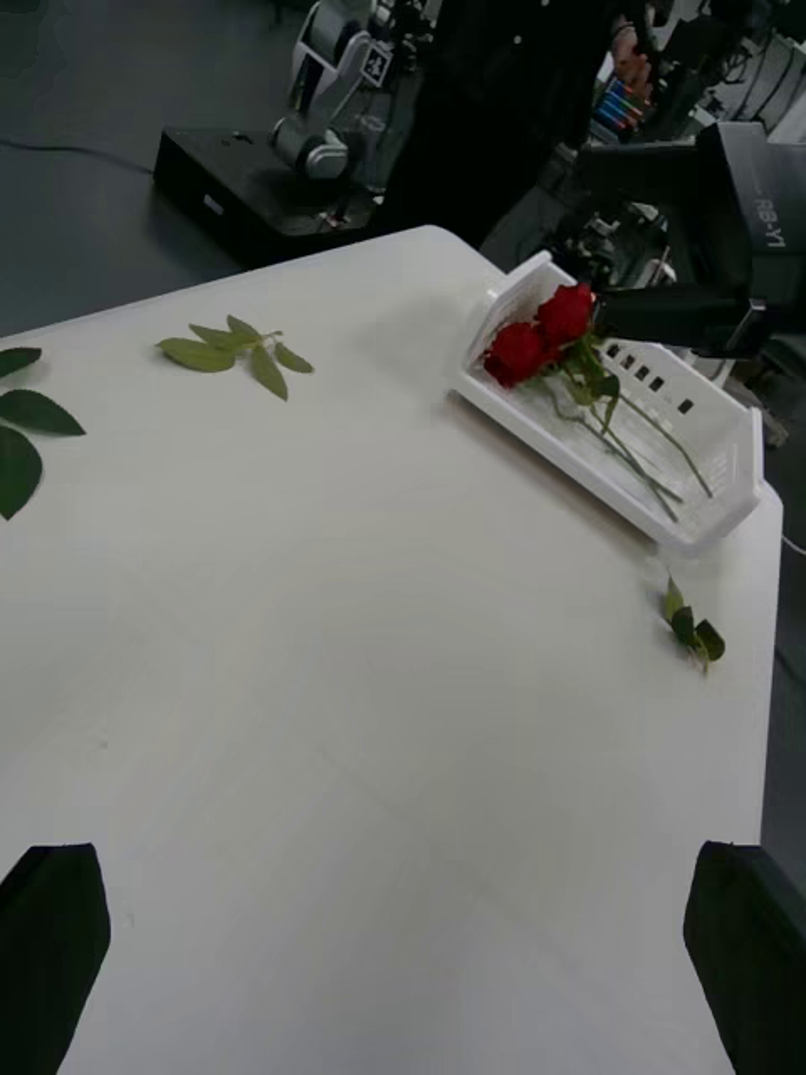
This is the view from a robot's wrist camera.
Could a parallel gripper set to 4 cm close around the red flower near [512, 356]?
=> No
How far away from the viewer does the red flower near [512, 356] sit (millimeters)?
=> It's 788 mm away.
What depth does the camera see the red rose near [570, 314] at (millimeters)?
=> I'd estimate 779 mm.
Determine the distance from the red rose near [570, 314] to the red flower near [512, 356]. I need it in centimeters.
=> The distance is about 8.3 cm.
